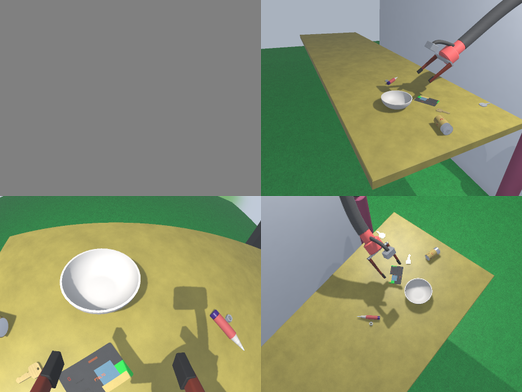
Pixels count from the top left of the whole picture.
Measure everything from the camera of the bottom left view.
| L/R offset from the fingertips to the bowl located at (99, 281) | Left by 0.031 m |
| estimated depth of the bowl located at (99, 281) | 0.231 m |
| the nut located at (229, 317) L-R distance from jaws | Right by 0.201 m |
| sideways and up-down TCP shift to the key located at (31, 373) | Left by 0.119 m and down by 0.075 m |
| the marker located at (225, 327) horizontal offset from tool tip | Right by 0.174 m |
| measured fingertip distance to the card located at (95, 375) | 0.094 m |
